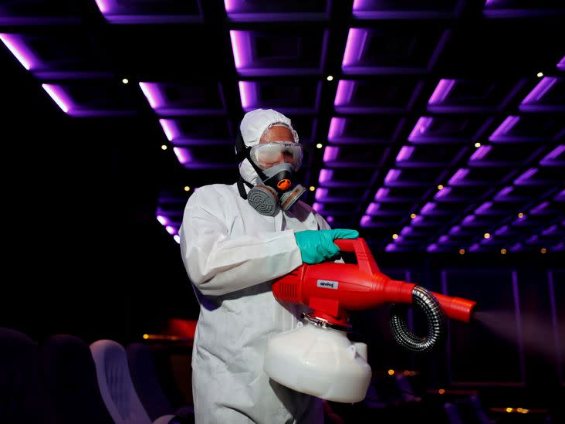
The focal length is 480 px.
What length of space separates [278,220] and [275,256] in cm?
30

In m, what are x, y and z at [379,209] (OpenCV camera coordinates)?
(2.14, -0.05, 10.66)

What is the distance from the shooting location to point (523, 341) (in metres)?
13.1

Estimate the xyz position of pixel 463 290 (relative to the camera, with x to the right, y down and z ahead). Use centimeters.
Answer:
(520, 226, 1393)

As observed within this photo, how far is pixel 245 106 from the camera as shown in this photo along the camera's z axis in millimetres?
5914

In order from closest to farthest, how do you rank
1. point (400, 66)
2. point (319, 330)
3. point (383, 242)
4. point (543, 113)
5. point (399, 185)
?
point (319, 330)
point (400, 66)
point (543, 113)
point (399, 185)
point (383, 242)

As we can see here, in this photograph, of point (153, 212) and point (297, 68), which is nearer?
point (297, 68)

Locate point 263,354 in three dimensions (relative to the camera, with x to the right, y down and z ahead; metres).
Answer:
(-0.05, 0.34, 1.15)

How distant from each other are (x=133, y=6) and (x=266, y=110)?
334cm

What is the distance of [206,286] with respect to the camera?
109 cm

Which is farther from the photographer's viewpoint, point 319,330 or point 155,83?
point 155,83

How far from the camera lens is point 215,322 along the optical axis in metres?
1.20

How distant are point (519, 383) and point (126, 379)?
13.3 metres

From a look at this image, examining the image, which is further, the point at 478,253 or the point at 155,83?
the point at 478,253

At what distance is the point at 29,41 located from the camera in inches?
181

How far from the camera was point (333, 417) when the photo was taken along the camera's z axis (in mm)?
3513

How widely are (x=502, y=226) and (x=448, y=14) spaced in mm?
9076

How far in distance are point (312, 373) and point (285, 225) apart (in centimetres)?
53

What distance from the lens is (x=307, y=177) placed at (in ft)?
27.6

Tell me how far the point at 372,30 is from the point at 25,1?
10.1ft

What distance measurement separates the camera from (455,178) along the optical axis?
871cm

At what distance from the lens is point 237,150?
1.44m

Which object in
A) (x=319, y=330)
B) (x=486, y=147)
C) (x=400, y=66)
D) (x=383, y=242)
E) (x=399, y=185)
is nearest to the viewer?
(x=319, y=330)
